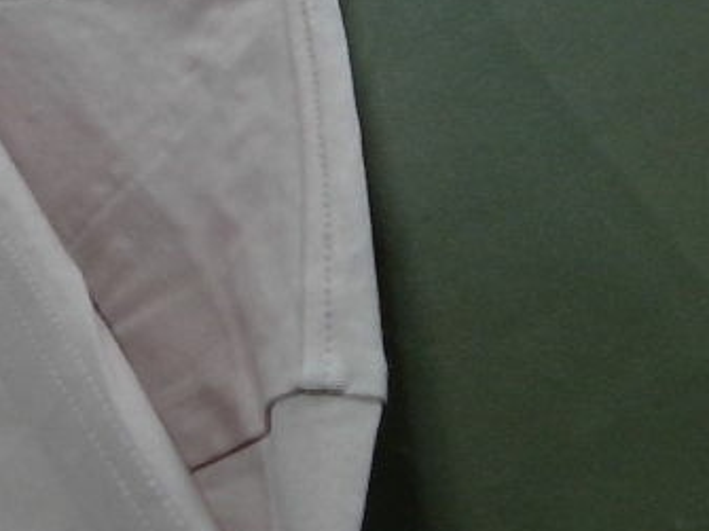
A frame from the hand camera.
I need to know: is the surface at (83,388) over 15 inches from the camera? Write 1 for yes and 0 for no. 0
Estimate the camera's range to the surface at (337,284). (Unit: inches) 7.8
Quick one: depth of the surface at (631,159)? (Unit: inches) 8.5
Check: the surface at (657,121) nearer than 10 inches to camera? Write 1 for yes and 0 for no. 1
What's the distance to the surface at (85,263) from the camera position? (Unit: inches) 8.9
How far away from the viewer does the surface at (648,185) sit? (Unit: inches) 8.5
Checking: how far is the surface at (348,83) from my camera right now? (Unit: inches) 8.6
